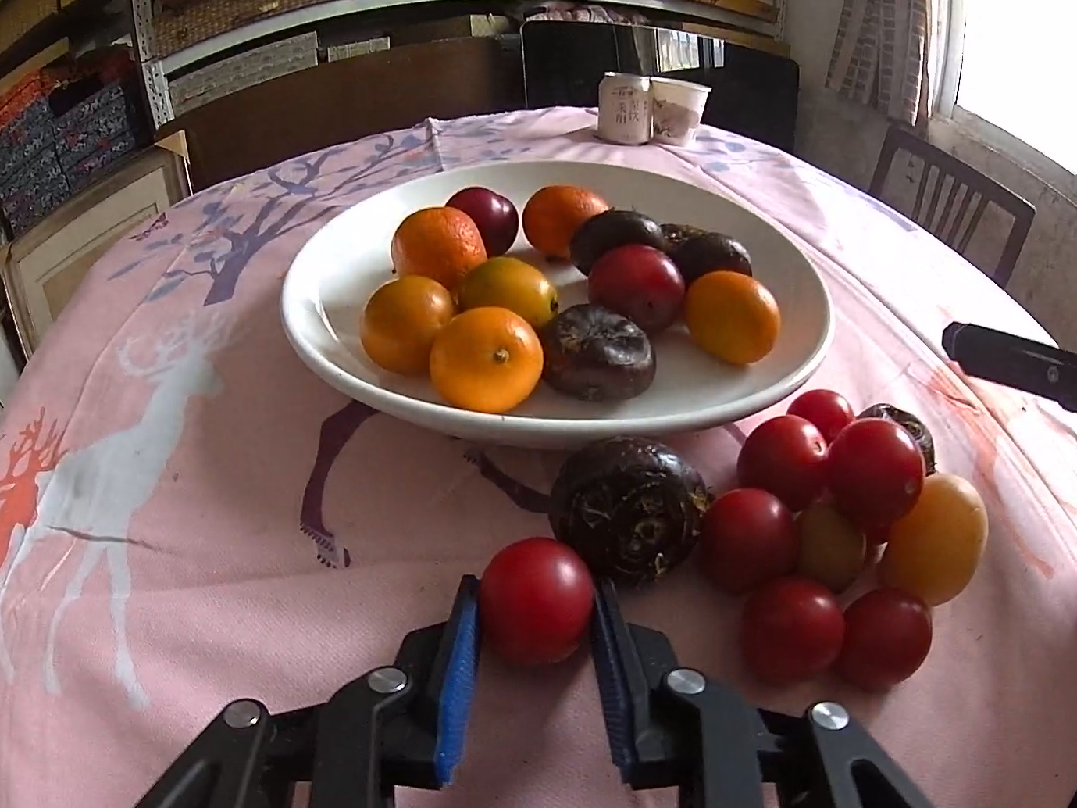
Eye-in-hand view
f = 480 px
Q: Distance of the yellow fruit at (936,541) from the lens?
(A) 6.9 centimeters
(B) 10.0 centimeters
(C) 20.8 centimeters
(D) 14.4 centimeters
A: (B)
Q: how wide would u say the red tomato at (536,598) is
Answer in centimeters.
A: 2.6 centimeters
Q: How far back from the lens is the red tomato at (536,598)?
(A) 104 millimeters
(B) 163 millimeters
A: (A)
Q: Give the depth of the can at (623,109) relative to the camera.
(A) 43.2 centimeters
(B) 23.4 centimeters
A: (A)
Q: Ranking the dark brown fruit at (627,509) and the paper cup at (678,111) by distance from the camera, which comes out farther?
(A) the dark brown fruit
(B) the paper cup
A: (B)
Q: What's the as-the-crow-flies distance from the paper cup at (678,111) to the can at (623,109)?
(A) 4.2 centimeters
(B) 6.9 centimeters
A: (B)
